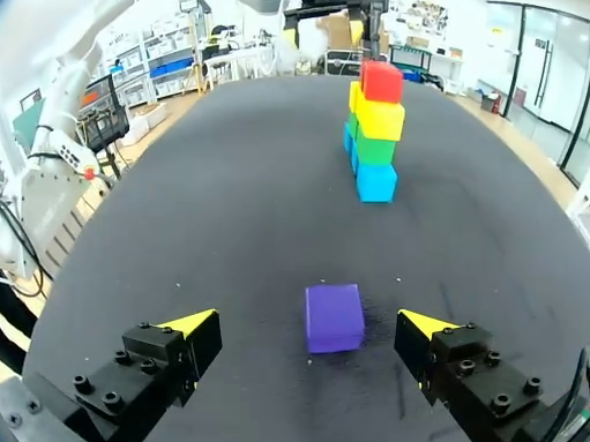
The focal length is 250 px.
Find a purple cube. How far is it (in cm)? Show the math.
Pixel: (335, 316)
Opposite edges: (305, 319), (364, 319)
Apparent span = 364 − 305 = 59 px
Physical span ≈ 3.0 cm
Distance from the camera = focal length × physical span / apparent span = 250 × 3.0 / 59 = 12.7 cm
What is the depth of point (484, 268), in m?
0.167
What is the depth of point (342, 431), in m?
0.097
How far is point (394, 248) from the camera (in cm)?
18.5
